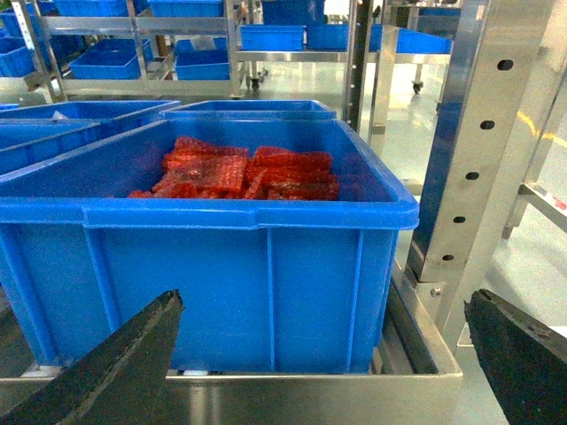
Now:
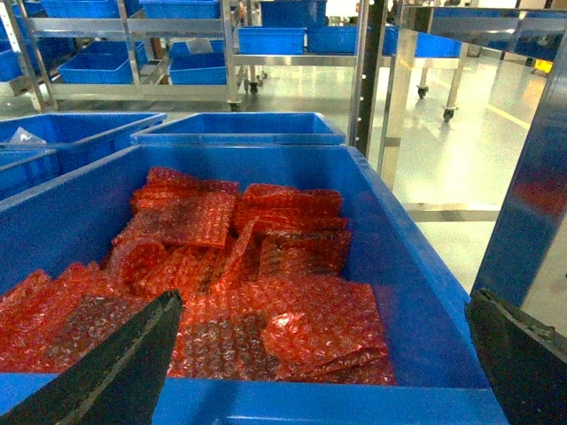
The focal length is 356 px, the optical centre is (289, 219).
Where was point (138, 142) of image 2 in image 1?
[166, 117]
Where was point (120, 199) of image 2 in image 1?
[154, 161]
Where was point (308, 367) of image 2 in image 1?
hidden
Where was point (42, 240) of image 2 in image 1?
[109, 177]
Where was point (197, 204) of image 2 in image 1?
[216, 163]
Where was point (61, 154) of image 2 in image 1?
[103, 127]
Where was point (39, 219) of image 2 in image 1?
[107, 161]
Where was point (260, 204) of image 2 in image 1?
[266, 162]
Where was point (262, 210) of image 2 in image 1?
[268, 167]
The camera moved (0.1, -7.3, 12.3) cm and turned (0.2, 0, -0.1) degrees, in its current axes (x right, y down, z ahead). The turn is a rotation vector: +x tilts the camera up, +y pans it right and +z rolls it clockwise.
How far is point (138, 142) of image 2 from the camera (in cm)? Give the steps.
In image 1: (166, 117)
Lens distortion: small
With the camera's turn undone = (166, 117) rotated by (-0.2, 0, 0.1) degrees = (166, 118)
Parallax in x = 166 - 138 = 28 px
Pixels from centre = 166 - 289 = -123 px
Depth = (focal length * move right - pixels from centre * move ahead) / parallax = (356 * 0.1 - (-123) * 12.3) / 28 = (35.6 - (-1512.9)) / 28 = 1548.5 / 28 = 55.3 cm
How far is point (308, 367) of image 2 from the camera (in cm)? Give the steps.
In image 1: hidden, so can't triangulate
Depth ≈ 23.3 cm
